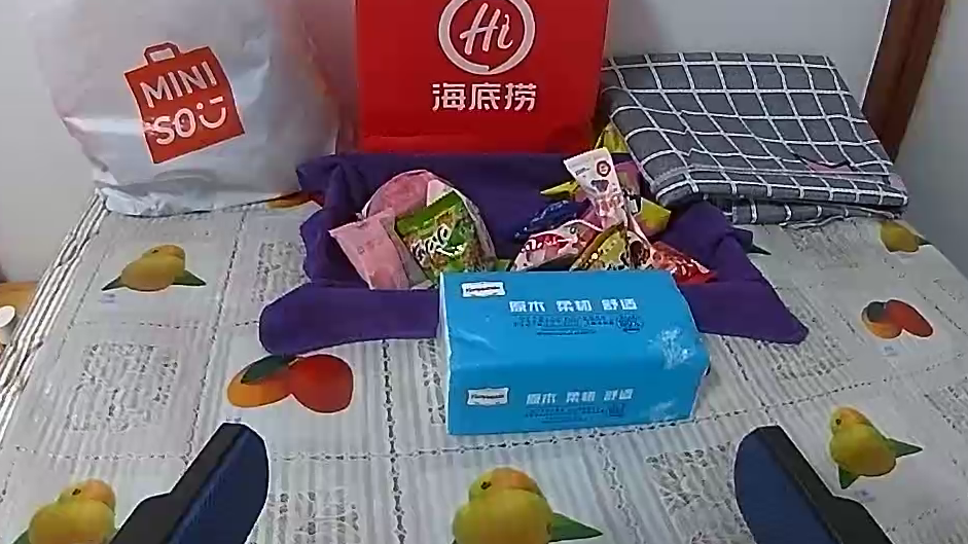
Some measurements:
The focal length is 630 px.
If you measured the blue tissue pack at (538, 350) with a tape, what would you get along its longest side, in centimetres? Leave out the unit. 14.9
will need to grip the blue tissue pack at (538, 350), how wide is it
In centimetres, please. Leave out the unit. 9.6
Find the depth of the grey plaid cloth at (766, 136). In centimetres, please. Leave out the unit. 63.5
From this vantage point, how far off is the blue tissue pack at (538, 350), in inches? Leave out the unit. 13.5
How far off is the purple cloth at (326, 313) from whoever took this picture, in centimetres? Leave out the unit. 40.2
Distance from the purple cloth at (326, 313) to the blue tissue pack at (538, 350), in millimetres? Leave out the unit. 147
